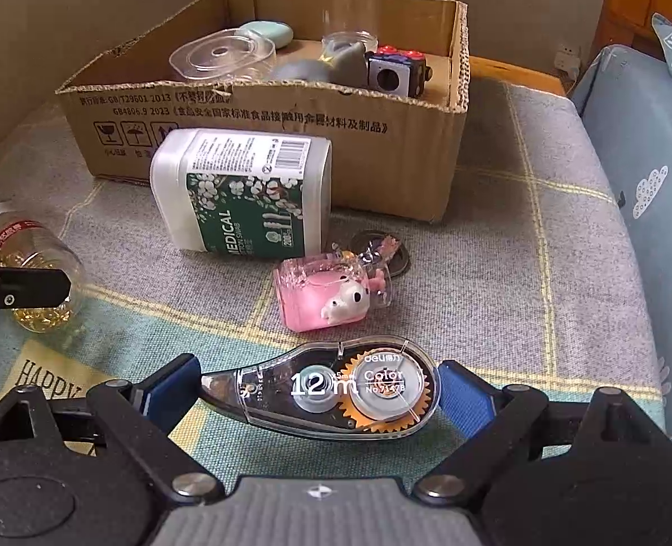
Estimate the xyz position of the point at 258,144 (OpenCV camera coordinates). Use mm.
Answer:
(-35, -59, 184)

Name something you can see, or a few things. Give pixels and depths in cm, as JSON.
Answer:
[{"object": "cardboard box", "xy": [277, 127], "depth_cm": 20.4}, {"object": "cotton swab box", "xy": [244, 195], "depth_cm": 18.1}, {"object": "blanket", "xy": [531, 245], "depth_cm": 23.0}, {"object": "pink keychain", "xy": [328, 299], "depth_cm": 18.0}, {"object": "correction tape", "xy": [334, 389], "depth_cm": 13.1}]

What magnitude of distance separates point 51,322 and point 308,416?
0.475ft

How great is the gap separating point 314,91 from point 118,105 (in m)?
0.124

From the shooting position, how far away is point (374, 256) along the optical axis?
0.186m

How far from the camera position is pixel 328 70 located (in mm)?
247

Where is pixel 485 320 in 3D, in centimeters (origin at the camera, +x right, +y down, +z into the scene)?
(7.5, 2.4, 20.0)

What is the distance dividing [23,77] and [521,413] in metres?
0.511

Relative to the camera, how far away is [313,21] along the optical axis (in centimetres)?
37.3

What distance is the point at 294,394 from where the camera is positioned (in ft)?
0.426

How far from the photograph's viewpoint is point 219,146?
0.184 m

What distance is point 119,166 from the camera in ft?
0.830

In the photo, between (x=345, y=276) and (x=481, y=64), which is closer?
(x=345, y=276)

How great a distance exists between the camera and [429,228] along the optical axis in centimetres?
23.8

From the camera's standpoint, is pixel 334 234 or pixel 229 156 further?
pixel 334 234

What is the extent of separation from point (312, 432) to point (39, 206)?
0.262 m

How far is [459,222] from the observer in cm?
24.1

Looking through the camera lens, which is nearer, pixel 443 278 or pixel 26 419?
pixel 26 419
